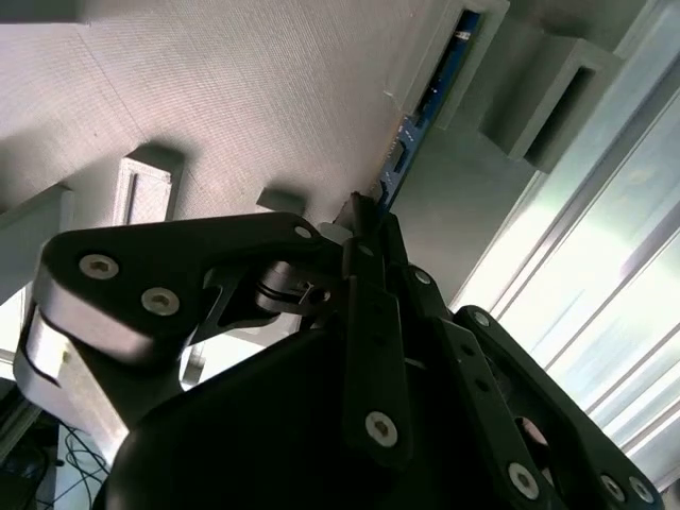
Input: Would you say point (506, 276) or the grey fixture plate @ (266, 96) is farther from the camera?
Output: Point (506, 276)
Input: Which one is more in the foreground, point (418, 481) or point (464, 268)?
Output: Point (418, 481)
Input: At what distance from the camera does point (294, 65) appear?
Output: Approximately 0.135 m
Input: need distance the grey fixture plate @ (266, 96) to point (74, 286)
Output: Approximately 0.094 m
Input: Find the depth of point (285, 49).
Output: Approximately 0.133 m
Input: Determine whether point (473, 122) is positioned farther from the camera than point (74, 286).
Output: Yep
